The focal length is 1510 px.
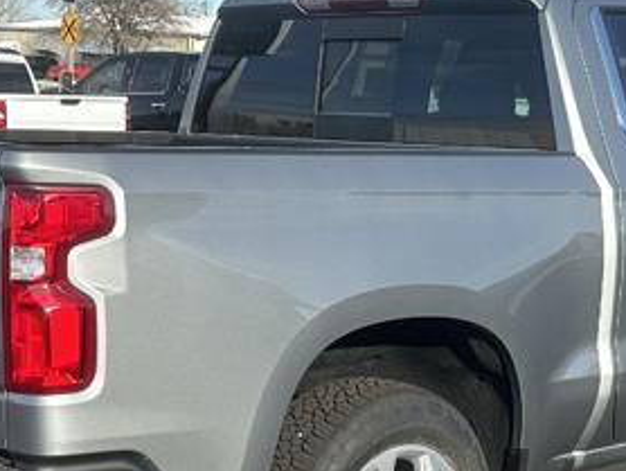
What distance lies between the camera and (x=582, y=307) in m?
4.60

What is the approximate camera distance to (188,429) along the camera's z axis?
3.54 metres

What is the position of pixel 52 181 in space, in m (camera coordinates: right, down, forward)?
(-0.56, -0.12, 3.31)

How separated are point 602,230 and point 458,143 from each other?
0.70 meters

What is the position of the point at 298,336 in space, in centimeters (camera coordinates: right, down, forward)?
(-4, 25, 376)

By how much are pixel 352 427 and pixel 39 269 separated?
1016 mm

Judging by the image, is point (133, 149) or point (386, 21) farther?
point (386, 21)

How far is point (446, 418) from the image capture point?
4204 millimetres

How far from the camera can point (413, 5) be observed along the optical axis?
5.34 m

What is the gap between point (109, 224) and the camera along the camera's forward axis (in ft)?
11.0

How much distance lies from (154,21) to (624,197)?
5370 centimetres

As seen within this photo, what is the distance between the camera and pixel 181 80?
22744mm

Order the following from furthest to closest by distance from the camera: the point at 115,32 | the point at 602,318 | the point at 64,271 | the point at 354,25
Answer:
the point at 115,32 > the point at 354,25 > the point at 602,318 > the point at 64,271

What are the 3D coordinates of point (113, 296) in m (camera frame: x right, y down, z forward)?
(-0.44, 0.14, 3.38)

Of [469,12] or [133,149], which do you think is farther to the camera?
[469,12]

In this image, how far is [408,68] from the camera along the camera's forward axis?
17.7ft

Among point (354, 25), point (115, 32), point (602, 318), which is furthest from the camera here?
point (115, 32)

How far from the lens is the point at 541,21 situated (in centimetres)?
488

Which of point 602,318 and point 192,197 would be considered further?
point 602,318

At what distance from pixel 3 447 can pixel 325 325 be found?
0.88m

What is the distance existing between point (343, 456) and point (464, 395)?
2.50ft

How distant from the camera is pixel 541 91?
4.86 metres

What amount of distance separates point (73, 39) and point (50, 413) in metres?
25.9
